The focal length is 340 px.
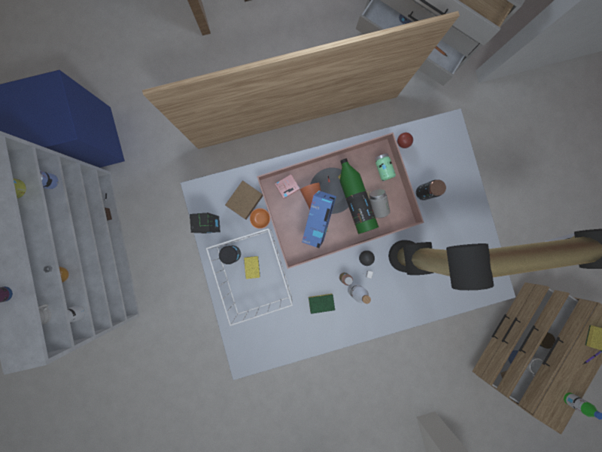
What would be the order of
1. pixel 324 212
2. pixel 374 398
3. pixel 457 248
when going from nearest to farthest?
pixel 457 248 < pixel 324 212 < pixel 374 398

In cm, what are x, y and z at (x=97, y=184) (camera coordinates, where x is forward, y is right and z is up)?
(189.8, -115.0, 23.2)

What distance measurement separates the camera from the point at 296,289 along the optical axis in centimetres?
144.5

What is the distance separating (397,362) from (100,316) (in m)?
1.719

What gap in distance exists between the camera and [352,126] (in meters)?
2.140

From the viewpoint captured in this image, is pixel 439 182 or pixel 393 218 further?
pixel 393 218

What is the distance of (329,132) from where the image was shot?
2.133 meters

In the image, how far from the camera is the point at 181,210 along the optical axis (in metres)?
2.081

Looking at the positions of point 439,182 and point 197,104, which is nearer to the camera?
point 439,182

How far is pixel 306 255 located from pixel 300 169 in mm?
376

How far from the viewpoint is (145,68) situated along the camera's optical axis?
210.4 cm

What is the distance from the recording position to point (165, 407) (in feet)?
6.681

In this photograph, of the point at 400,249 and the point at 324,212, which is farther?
the point at 400,249

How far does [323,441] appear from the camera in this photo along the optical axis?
206.4 cm

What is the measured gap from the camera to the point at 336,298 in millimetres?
1450

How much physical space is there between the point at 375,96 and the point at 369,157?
0.757m

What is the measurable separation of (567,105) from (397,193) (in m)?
1.641

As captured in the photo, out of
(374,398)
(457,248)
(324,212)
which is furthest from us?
(374,398)

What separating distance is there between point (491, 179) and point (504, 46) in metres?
0.766

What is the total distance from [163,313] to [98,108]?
1248mm

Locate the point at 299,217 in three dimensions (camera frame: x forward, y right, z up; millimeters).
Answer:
(1454, -8, 37)

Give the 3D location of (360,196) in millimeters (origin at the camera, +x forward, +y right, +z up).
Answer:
(1334, 235, 115)

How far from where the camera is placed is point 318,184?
1.375m
